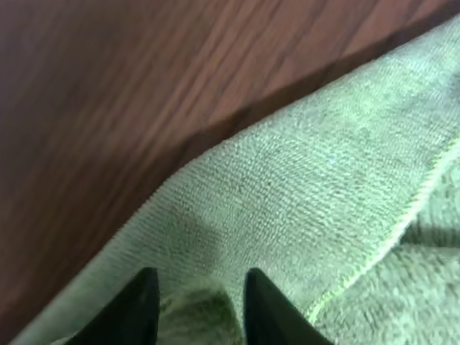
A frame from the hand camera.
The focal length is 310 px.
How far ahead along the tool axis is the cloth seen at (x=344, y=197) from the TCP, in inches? 0.8 inches.
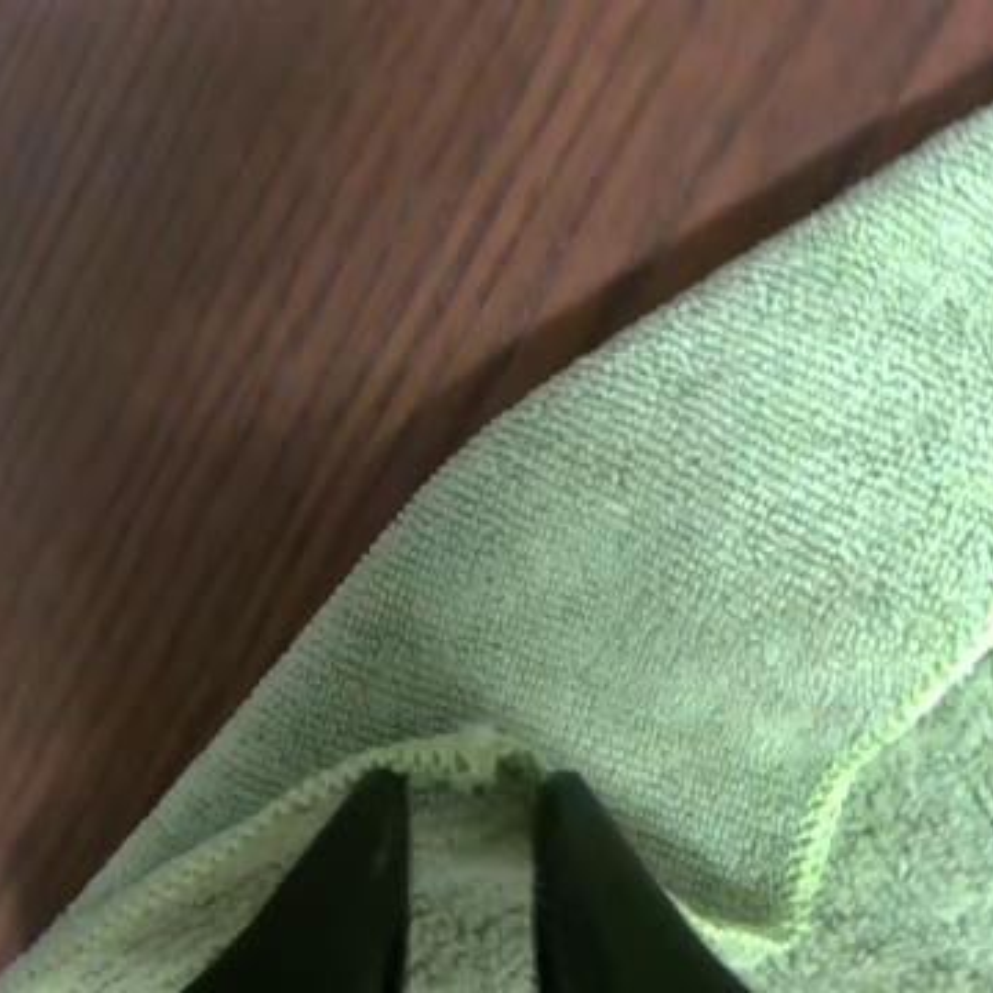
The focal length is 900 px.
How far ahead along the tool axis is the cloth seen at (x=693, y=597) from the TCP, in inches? 1.0 inches.
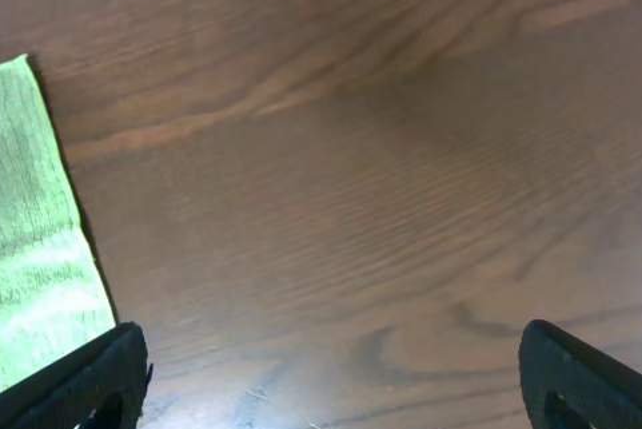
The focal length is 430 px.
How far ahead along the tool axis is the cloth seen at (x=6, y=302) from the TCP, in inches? 7.0 inches.
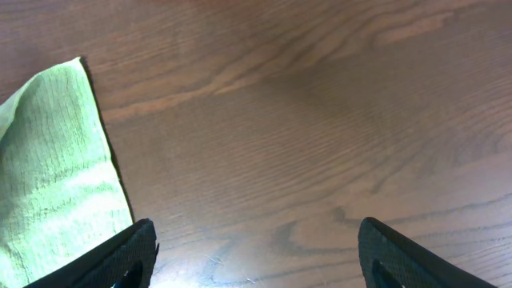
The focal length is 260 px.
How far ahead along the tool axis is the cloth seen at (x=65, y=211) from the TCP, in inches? 7.0 inches.
